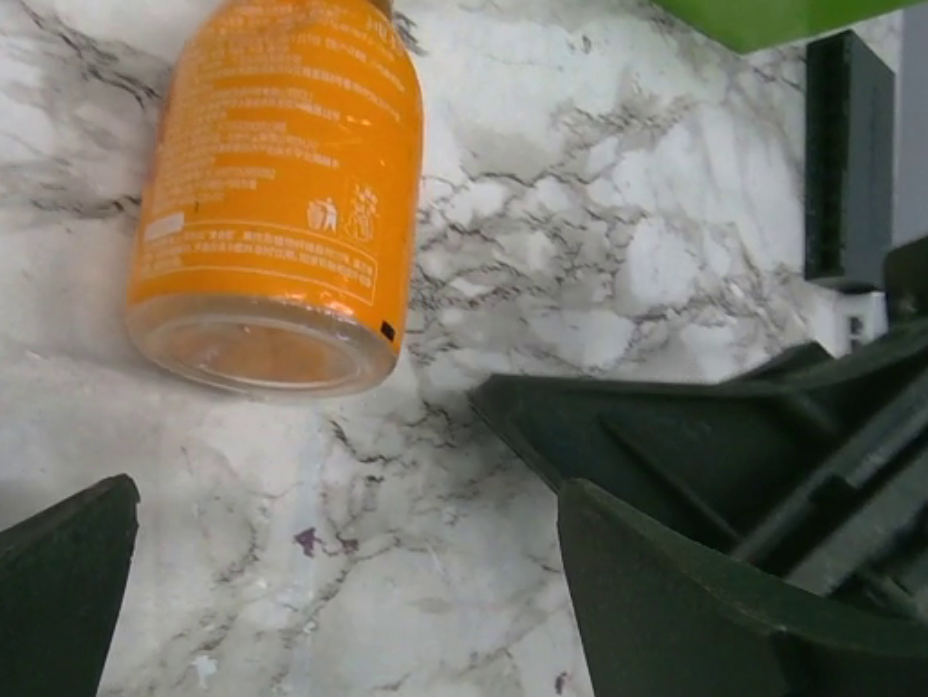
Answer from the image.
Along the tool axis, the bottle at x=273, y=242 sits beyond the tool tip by 3.0 centimetres.
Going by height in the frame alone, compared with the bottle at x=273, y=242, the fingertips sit lower.
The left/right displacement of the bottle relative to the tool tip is 1.3 centimetres to the left.
